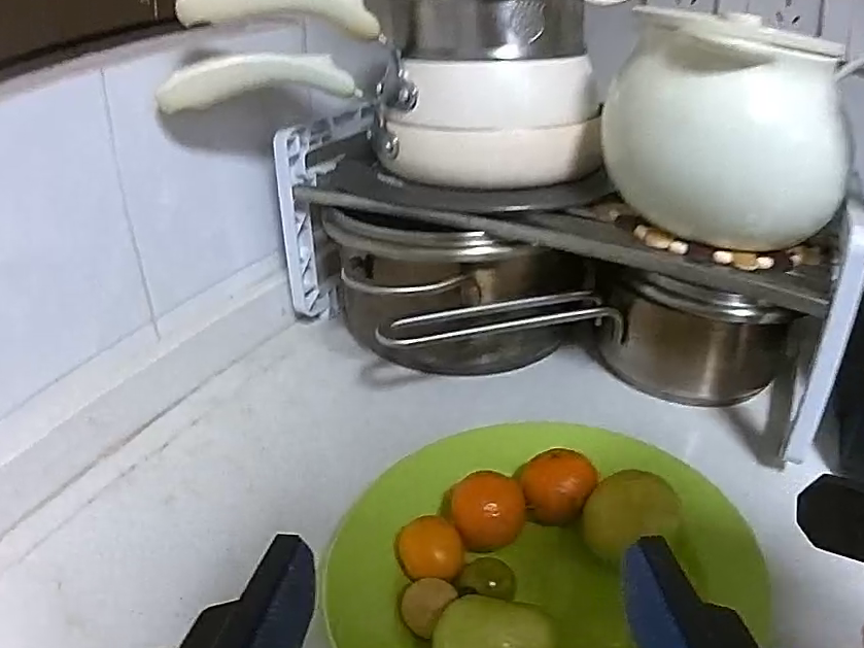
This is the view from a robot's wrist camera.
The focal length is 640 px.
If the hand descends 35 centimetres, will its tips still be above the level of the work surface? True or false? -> false
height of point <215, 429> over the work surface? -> 0 centimetres
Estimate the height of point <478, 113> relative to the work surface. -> 19 centimetres
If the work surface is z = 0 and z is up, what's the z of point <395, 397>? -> 0 centimetres
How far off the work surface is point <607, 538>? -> 3 centimetres
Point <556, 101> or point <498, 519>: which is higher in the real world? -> point <556, 101>
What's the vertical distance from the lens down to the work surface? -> 27 centimetres
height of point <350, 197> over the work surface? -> 13 centimetres
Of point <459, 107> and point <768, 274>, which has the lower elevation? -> point <768, 274>
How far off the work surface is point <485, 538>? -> 2 centimetres
